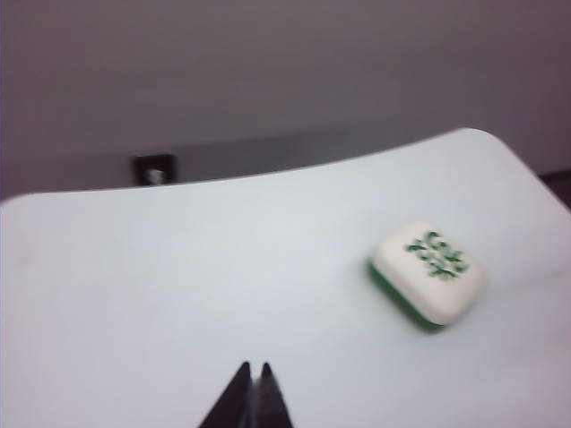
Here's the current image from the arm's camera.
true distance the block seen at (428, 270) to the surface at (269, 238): 176 millimeters
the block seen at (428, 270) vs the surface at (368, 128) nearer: the block seen at (428, 270)
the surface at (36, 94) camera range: 679 millimeters
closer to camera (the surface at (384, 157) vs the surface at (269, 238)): the surface at (269, 238)
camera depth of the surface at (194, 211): 476 millimeters
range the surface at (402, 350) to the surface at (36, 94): 679 millimeters
